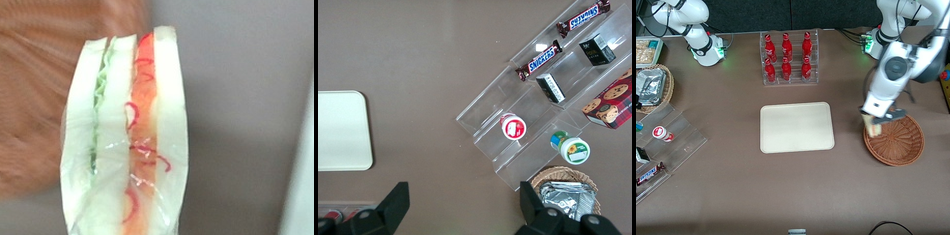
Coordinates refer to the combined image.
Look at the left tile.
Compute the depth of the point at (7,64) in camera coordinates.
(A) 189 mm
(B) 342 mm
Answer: B
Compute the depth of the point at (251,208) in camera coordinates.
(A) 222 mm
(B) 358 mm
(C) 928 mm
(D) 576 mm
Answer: B
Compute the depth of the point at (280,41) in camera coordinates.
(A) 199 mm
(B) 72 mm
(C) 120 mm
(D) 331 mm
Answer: D
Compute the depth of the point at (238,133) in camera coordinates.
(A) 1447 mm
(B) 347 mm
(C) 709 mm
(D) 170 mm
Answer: B
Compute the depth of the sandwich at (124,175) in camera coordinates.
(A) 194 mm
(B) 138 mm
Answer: B
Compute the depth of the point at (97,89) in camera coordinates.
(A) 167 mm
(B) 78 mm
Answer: A
